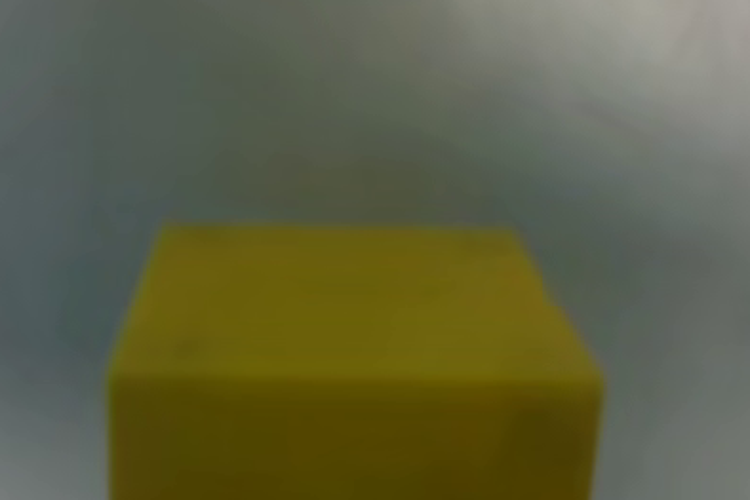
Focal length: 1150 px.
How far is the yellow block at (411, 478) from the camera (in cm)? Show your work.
Real span ≈ 4.1 cm
Opposite edges: (109, 478), (591, 478)
Apparent span = 591 - 109 = 482 px
Distance = focal length × real span / apparent span = 1150 × 4.1 / 482 = 9.8 cm
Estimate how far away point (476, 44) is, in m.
0.147
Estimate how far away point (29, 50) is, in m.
0.148
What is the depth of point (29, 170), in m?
0.154
